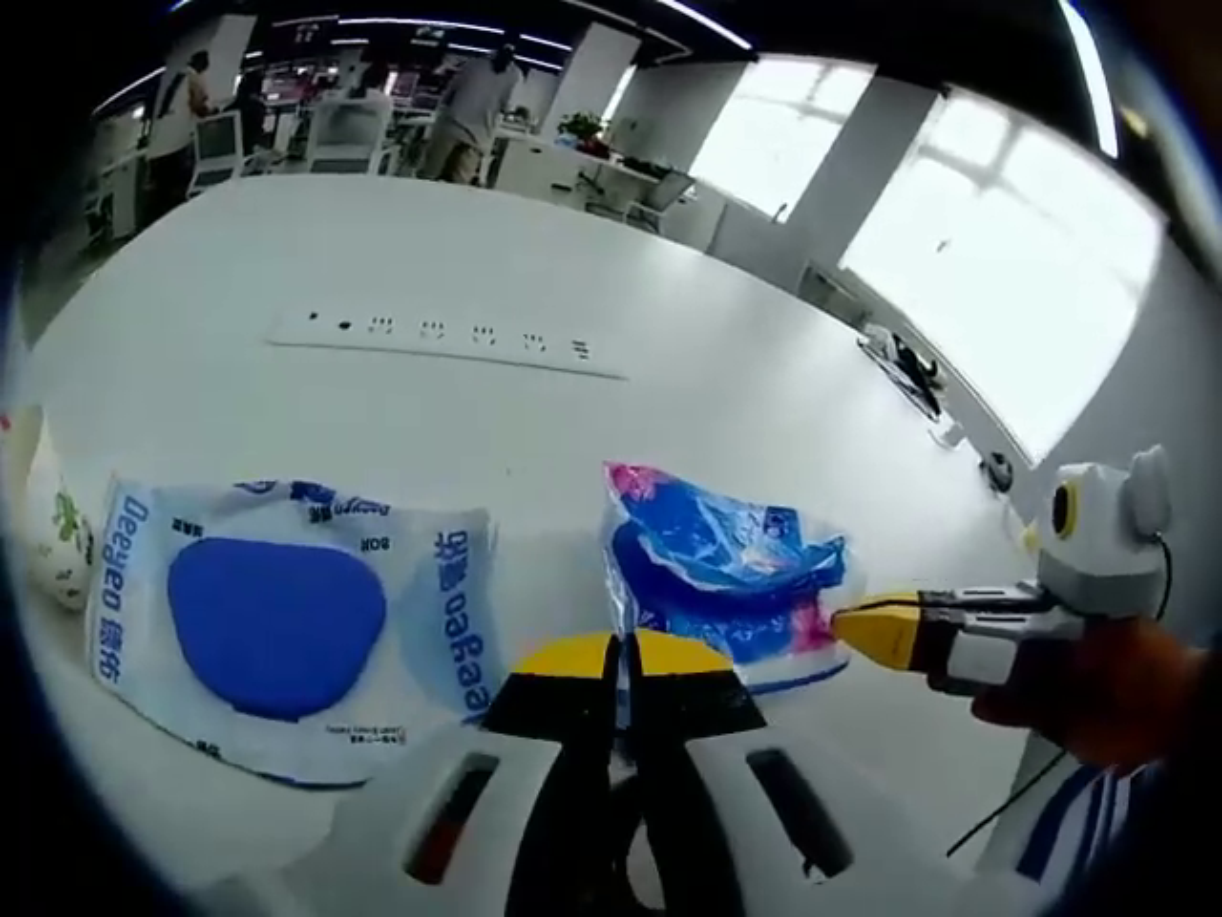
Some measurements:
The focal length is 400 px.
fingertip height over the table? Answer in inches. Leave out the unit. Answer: 2.3
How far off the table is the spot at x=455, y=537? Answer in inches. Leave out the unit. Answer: 0.6
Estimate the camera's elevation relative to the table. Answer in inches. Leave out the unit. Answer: 6.8
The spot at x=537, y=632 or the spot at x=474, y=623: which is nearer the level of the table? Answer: spot at x=537, y=632
